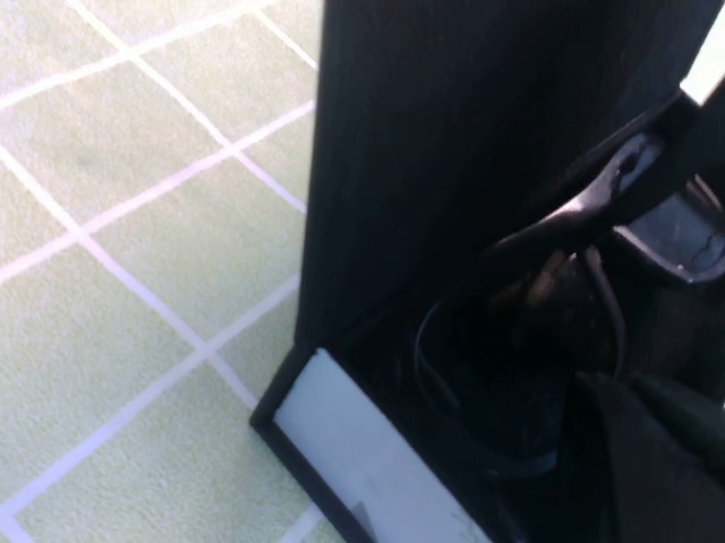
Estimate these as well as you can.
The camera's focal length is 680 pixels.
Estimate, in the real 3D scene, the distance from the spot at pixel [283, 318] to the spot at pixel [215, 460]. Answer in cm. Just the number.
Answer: 3.7
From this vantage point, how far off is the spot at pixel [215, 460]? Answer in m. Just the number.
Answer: 0.134
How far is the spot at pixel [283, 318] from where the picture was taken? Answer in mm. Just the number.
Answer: 157
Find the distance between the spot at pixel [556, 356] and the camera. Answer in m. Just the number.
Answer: 0.135
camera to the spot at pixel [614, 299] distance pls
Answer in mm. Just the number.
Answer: 143
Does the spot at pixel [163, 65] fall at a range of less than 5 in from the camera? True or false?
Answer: False
